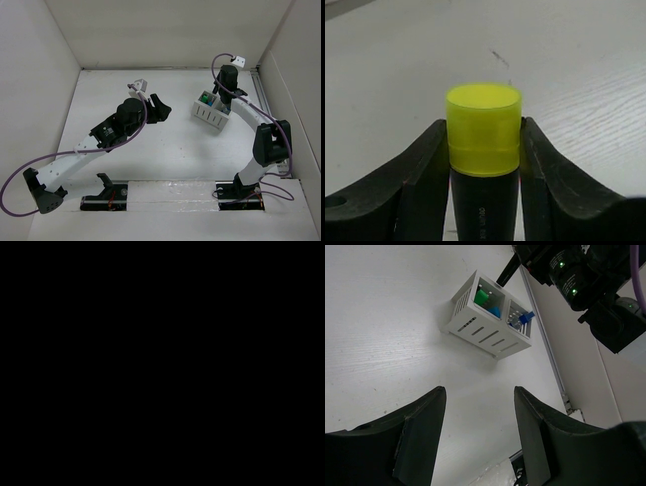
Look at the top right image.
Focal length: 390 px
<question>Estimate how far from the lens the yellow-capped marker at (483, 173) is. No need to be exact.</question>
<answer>about 14 cm</answer>
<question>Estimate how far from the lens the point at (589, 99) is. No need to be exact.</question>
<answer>about 34 cm</answer>
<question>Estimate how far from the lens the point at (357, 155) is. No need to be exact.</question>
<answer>about 38 cm</answer>
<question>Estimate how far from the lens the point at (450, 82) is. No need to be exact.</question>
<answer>about 37 cm</answer>
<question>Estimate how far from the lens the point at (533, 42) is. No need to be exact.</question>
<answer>about 36 cm</answer>
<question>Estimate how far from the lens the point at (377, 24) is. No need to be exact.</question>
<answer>about 41 cm</answer>
